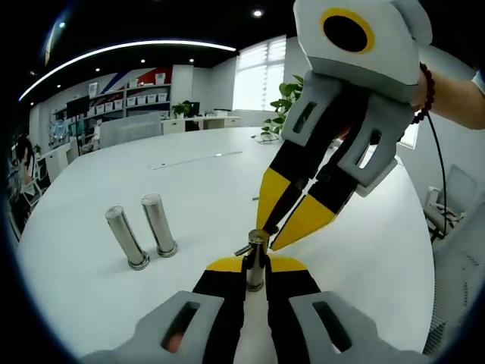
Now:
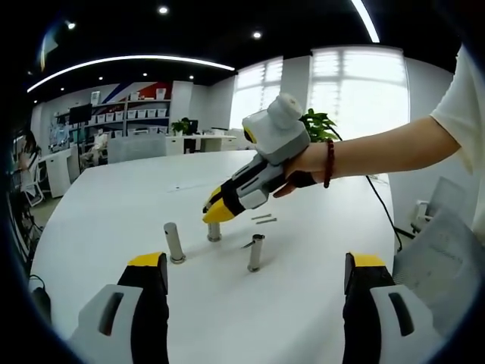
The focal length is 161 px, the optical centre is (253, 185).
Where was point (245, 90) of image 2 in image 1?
[247, 70]
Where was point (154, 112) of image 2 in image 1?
[155, 97]
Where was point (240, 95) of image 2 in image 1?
[242, 76]
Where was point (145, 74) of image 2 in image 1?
[143, 61]
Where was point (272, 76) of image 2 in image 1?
[275, 55]
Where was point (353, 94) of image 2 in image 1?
hidden
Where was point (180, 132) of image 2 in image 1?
[181, 114]
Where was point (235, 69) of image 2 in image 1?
[236, 50]
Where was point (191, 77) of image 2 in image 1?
[191, 60]
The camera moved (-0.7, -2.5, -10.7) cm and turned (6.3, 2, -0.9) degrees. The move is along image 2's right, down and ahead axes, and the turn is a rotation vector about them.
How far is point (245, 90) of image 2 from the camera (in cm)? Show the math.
Same point in image 1: (247, 70)
Lens distortion: too large to triangulate
Estimated depth ≈ 374.8 cm
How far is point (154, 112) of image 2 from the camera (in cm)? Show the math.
Same point in image 1: (155, 97)
Lens distortion: too large to triangulate
Estimated depth ≈ 396.5 cm
